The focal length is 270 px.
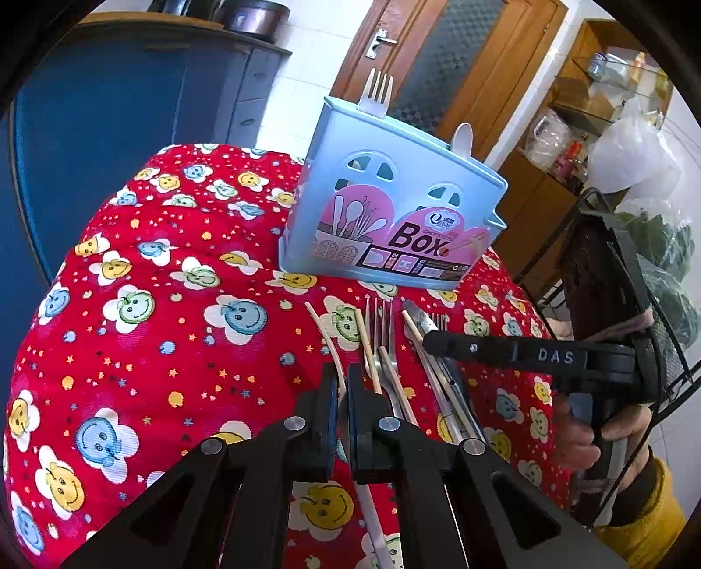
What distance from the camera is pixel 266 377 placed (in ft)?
0.494

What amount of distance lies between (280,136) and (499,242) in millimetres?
1188

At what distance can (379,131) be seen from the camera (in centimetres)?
13.9

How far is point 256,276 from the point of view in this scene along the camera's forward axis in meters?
0.204

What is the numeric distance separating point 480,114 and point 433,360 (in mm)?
1425

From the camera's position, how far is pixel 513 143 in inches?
39.99

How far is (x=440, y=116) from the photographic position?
106.7 centimetres

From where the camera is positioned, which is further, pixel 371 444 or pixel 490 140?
pixel 490 140

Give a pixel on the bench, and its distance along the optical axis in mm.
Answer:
(175, 351), 132 mm

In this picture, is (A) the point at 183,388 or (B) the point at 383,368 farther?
(B) the point at 383,368

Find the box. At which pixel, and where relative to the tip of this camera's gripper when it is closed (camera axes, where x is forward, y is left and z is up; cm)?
(391, 210), offset (5.1, -3.2, 9.8)

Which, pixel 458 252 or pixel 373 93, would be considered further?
pixel 458 252

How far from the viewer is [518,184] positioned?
93.4cm

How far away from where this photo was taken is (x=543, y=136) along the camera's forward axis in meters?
0.805

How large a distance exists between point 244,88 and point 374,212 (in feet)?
3.356

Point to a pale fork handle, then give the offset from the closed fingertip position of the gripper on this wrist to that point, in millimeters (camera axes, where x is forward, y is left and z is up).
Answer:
(331, 351), offset (40, 9, 2)

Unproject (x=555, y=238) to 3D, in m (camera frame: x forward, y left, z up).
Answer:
(0.424, -0.435, 0.128)

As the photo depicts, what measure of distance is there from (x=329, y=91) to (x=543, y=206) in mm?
1090

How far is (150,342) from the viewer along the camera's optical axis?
0.127 metres

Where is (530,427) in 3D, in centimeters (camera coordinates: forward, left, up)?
(18.9, -17.4, -12.0)
